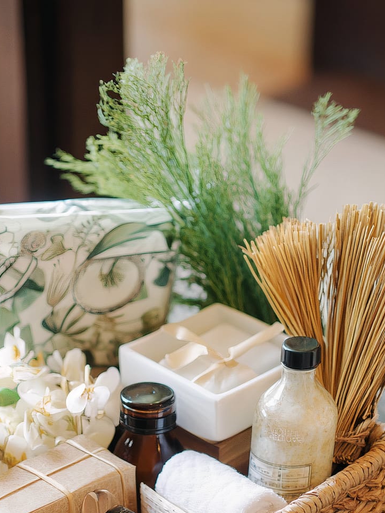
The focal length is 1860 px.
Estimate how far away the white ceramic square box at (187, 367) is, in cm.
173.6
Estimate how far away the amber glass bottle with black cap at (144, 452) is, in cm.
167.8
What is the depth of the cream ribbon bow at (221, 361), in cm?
174.6
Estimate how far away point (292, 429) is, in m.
1.624
